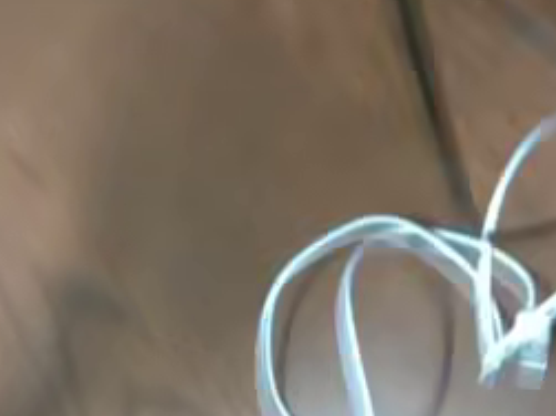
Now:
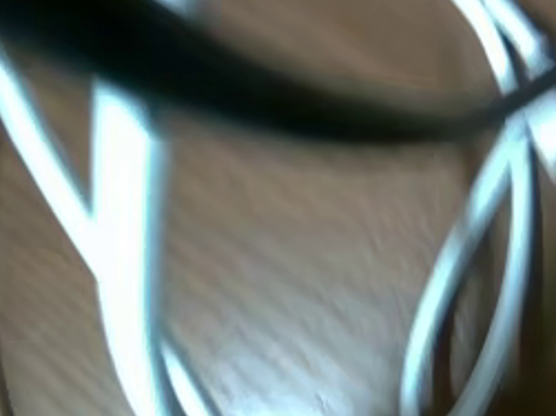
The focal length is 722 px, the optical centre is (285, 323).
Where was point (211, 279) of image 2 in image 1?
[361, 321]
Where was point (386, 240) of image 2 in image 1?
[423, 318]
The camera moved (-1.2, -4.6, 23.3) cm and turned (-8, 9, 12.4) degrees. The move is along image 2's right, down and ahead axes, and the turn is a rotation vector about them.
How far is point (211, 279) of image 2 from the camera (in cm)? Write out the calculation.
In image 1: (361, 321)
Lens distortion: small
Corrected for the turn = (361, 321) rotated by (8, -9, -12.4) degrees = (235, 216)
Disparity in y = 216 - 279 = -63 px
Pixels from centre = 216 - 323 = -107 px
Depth = (focal length * move down - pixels from centre * move ahead) / disparity = (722 * (-4.6) - (-107) * 23.3) / (-63) = (-3321.2 - (-2493.1)) / (-63) = -828.1 / (-63) = 13.1 cm
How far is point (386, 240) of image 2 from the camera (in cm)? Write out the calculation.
In image 1: (423, 318)
Lens distortion: small
Corrected for the turn = (423, 318) rotated by (8, -9, -12.4) degrees = (295, 201)
Disparity in x = 295 - 386 = -91 px
Pixels from centre = 295 - 285 = 10 px
Depth = (focal length * move right - pixels from centre * move ahead) / disparity = (722 * (-1.2) - 10 * 23.3) / (-91) = (-866.4 - 233) / (-91) = -1099.4 / (-91) = 12.1 cm
